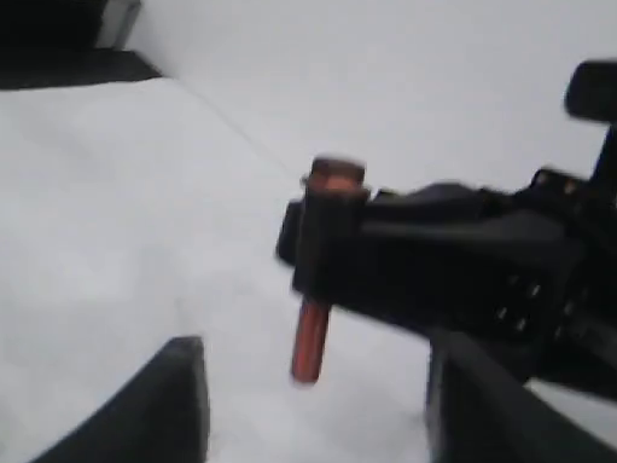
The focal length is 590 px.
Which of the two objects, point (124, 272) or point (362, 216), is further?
point (124, 272)

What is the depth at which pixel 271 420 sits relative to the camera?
461mm

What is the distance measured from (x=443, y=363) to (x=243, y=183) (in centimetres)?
58.3

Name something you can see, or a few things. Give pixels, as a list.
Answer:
- held bolt (309, 334)

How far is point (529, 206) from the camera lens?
0.204m

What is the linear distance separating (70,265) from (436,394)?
0.402 m

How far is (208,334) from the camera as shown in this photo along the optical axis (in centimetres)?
48.6

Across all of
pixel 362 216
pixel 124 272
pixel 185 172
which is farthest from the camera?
pixel 185 172

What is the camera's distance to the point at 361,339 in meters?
0.592

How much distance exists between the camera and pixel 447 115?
603mm

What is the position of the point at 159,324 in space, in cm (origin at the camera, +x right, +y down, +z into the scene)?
(-11.5, 7.2, 46.5)

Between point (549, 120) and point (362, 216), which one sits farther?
point (549, 120)

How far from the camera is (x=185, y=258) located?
53.4cm

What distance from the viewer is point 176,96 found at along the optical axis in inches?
28.84

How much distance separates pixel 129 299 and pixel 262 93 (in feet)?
1.077

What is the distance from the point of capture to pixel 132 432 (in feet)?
0.269

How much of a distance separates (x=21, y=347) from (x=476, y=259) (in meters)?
0.313

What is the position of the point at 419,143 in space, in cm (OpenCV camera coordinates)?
(11.8, -9.3, 62.8)
